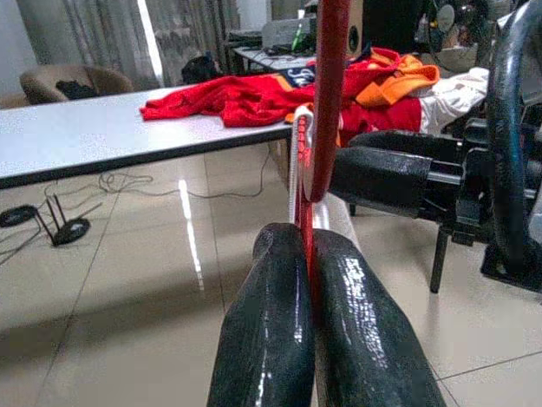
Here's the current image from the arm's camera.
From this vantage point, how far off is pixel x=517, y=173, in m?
0.083

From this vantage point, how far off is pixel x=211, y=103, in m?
0.856

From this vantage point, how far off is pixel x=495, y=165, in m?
0.085

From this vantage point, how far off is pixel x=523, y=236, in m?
0.085

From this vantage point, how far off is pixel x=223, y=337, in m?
0.068

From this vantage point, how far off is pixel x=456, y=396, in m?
0.876

